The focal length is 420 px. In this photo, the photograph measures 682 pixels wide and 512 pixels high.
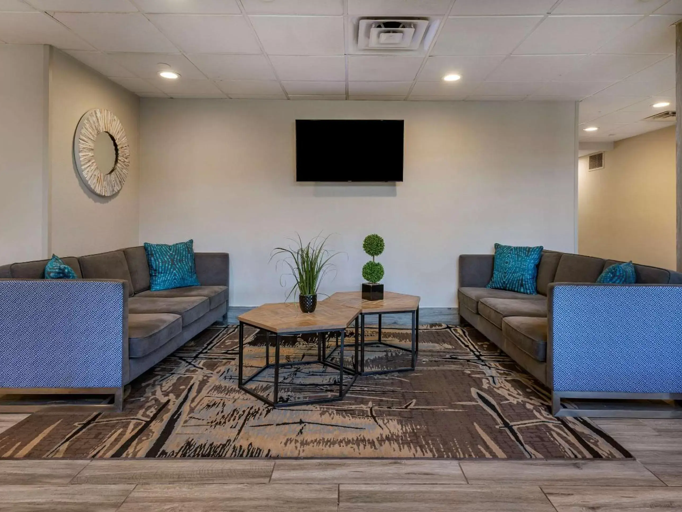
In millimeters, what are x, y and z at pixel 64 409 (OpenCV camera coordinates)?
(-1686, 934, 2592)

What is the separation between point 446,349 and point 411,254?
1487 mm

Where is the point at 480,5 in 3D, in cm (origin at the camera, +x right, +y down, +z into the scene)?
(94, -168, 284)

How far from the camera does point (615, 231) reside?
748 centimetres

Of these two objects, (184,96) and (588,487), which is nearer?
(588,487)

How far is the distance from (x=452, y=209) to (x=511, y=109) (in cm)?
140

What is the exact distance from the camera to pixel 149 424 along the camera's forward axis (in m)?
2.43

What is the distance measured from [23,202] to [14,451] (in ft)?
7.14

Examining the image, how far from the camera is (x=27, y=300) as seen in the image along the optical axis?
2.53 m

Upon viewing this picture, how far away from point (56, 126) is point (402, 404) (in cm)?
356

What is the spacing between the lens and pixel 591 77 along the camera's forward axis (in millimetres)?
4190

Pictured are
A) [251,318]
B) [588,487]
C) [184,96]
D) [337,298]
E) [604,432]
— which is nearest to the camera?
[588,487]

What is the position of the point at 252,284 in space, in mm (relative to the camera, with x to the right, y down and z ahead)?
(-1077, 346, 5144)

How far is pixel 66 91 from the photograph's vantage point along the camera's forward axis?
370cm

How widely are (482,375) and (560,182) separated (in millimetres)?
2994

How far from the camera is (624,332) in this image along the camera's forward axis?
8.29 feet

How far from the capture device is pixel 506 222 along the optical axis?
512cm

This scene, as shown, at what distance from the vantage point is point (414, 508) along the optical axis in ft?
5.56

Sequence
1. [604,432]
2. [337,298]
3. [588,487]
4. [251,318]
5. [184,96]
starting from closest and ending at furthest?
[588,487], [604,432], [251,318], [337,298], [184,96]

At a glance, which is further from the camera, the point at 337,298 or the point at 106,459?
the point at 337,298

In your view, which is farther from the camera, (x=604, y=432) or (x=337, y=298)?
(x=337, y=298)

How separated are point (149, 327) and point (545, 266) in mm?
3780

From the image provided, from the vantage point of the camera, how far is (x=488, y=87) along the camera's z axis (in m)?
4.51
